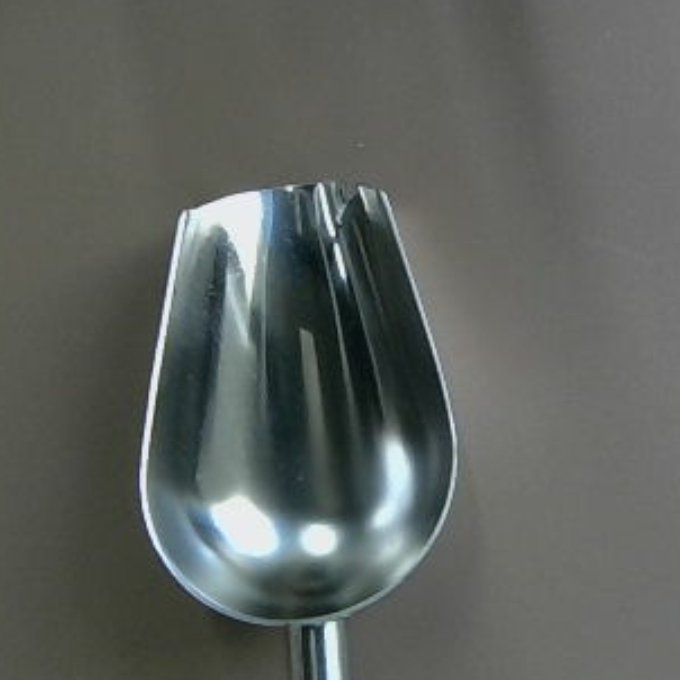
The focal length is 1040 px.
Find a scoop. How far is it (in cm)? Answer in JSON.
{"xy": [300, 446], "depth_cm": 33.7}
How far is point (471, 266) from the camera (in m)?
0.358
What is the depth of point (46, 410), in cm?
36.4
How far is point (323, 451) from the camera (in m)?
0.336
